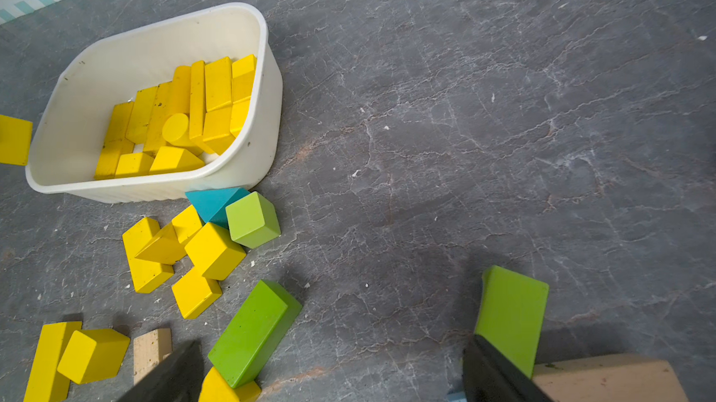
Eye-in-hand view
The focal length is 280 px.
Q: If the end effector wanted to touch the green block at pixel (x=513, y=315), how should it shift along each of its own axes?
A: 10.0 cm right / 3.2 cm down / 5.0 cm forward
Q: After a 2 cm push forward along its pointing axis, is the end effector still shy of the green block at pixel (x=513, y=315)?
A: yep
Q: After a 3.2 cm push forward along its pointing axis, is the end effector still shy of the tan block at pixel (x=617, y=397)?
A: nope
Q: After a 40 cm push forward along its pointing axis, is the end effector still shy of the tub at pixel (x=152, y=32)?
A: nope
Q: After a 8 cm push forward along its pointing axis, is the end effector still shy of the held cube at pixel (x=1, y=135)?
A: yep
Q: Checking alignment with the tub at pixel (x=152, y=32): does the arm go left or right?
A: left
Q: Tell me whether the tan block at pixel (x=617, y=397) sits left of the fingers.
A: nope
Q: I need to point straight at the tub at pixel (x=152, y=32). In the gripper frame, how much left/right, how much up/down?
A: 18.3 cm left / 10.6 cm up
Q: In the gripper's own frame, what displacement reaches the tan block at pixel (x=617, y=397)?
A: 13.6 cm right / 4.8 cm down / 1.8 cm forward
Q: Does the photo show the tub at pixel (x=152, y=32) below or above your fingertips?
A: above
